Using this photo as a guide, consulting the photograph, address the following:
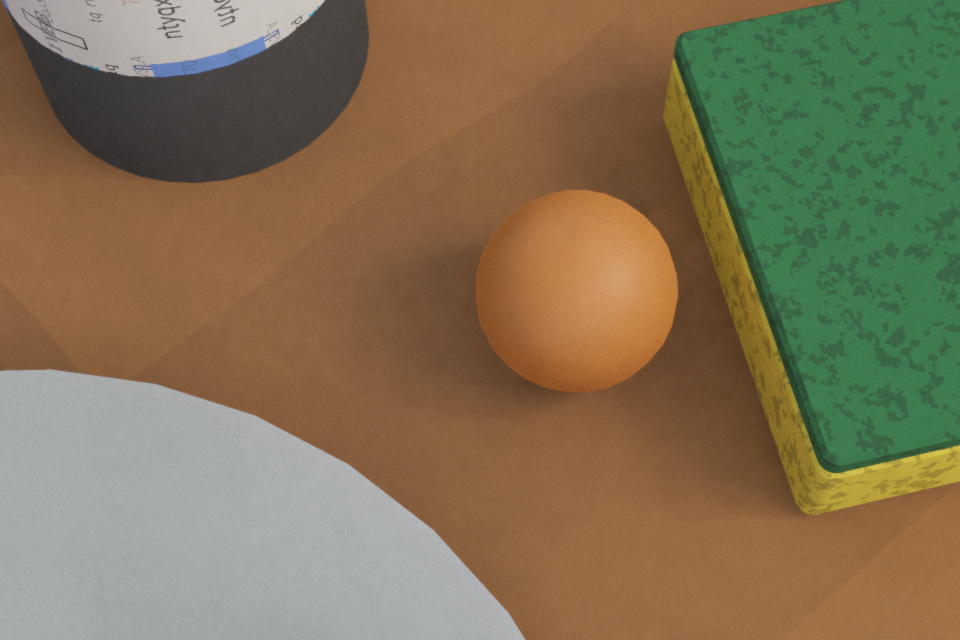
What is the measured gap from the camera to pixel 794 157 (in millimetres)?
307

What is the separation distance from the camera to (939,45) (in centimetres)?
31.9

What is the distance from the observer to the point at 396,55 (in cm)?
35.5

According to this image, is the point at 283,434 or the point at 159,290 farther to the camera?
the point at 159,290

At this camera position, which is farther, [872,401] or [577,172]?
[577,172]

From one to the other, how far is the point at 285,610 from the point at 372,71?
130 millimetres

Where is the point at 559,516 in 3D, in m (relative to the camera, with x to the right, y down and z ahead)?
(0.016, 0.039, 0.305)

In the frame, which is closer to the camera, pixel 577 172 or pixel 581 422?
pixel 581 422

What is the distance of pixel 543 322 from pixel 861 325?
60 mm

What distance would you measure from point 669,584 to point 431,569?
0.048 metres

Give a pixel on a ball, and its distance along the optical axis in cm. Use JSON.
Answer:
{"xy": [576, 291], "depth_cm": 28.5}

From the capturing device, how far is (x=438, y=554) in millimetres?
286

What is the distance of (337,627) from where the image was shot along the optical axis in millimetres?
284

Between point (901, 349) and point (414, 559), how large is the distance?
0.324 ft

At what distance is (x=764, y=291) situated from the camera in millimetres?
295

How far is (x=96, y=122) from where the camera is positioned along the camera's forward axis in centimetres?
32.7

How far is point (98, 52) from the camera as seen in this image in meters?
0.300

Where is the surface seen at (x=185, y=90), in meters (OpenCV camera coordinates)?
(-0.059, -0.046, 0.310)
